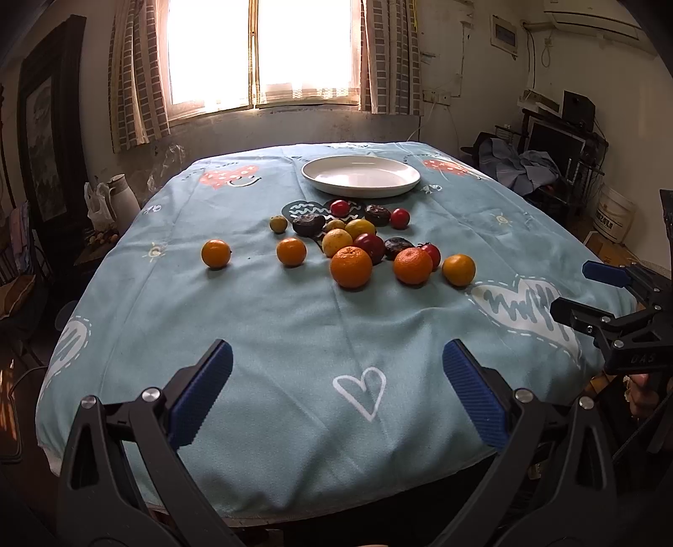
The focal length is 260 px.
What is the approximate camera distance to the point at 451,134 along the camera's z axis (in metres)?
1.332

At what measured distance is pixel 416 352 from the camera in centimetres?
20.9

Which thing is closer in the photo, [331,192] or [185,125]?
[331,192]

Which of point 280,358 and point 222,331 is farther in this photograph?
point 222,331

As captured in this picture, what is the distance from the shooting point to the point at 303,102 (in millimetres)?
1109

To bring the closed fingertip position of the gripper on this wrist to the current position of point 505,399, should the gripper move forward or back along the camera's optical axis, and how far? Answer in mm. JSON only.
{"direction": "back", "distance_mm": 68}

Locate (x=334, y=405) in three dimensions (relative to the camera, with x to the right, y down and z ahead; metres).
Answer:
(-0.001, 0.098, 0.164)

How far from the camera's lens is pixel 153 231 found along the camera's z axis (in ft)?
1.221

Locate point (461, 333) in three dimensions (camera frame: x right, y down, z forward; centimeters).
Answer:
(11.8, 6.4, 21.9)

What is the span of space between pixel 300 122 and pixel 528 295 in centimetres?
128.9

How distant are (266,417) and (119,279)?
0.980ft

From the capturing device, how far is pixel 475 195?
491 mm

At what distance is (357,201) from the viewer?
467 mm

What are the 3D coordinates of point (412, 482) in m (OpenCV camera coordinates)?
(0.050, 0.142, 0.120)

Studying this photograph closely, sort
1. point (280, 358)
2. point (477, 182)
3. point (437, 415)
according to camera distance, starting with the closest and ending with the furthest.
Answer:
point (437, 415), point (280, 358), point (477, 182)

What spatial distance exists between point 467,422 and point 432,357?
6.8 centimetres

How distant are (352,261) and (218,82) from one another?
130.5cm

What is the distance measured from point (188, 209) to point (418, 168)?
0.544m

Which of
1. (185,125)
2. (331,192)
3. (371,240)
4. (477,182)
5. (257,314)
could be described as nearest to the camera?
(257,314)

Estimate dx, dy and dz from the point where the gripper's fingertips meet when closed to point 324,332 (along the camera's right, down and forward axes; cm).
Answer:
(-1.1, 2.6, 10.6)

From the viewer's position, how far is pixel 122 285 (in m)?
0.264

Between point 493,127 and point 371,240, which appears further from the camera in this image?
point 493,127

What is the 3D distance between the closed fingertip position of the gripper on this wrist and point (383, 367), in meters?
0.093

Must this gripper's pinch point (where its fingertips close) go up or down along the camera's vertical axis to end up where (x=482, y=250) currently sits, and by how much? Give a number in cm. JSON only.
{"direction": "up", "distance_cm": 5.8}

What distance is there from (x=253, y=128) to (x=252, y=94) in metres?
0.188

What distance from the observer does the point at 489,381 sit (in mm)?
73

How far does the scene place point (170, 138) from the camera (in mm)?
1037
